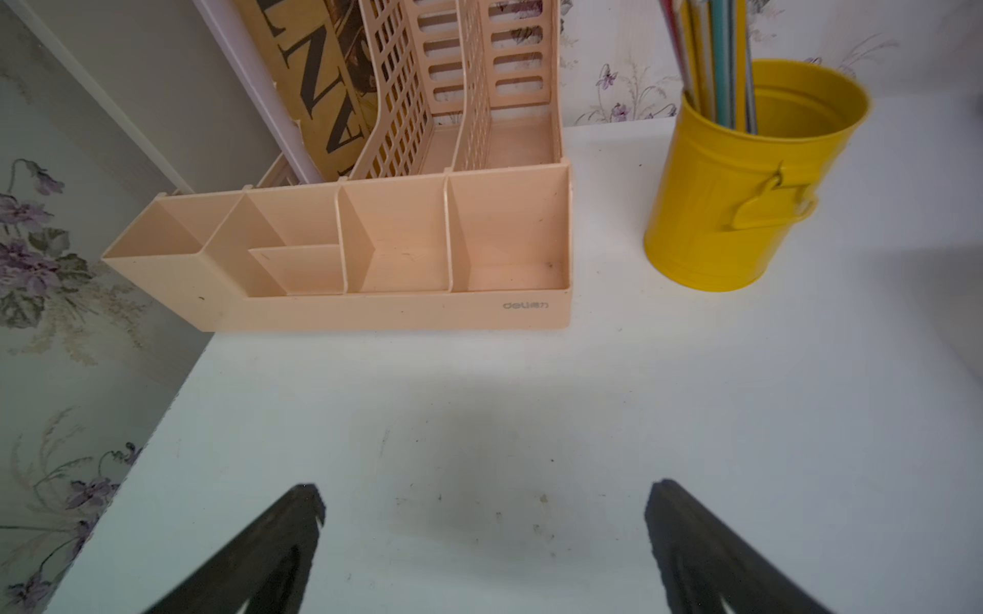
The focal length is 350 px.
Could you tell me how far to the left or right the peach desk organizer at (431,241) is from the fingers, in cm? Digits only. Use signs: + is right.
-4.3
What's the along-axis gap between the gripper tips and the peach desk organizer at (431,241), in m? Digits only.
0.207
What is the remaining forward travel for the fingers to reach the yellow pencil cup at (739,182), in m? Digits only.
0.144
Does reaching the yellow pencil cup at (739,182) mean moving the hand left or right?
right
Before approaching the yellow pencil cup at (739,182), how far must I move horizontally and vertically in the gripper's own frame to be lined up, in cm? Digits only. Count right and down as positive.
(14.6, -5.7)
